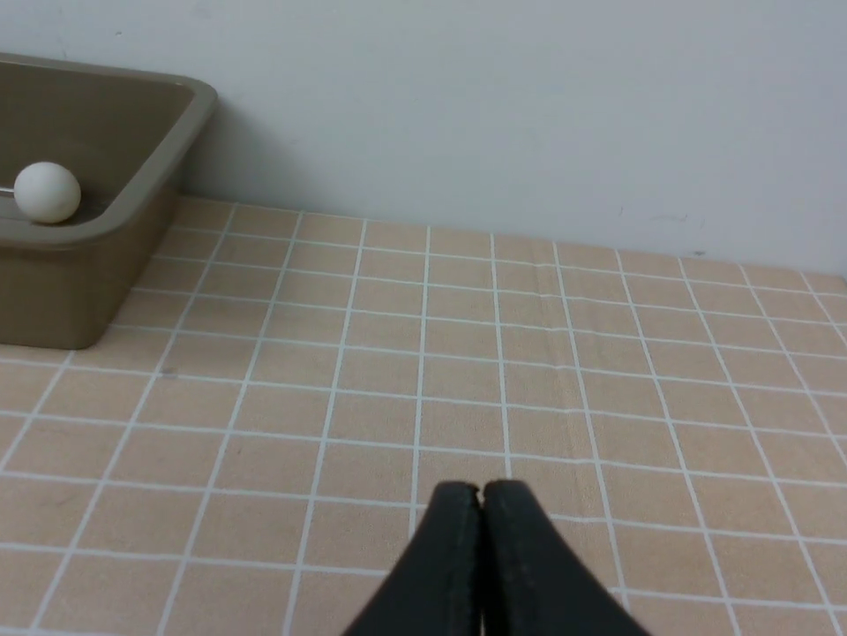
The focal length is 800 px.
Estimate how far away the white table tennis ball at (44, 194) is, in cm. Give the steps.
Actual size ≈ 3.9 cm
Edges: (25, 214), (68, 171)
Size in the image = √((68 − 25)² + (214 − 171)²) = 61 px
Distance = focal length × actual size / size in the image = 800 × 3.9 / 61 = 51.1 cm
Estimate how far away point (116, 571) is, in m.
0.333
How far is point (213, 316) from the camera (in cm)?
48.2
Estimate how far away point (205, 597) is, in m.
0.327
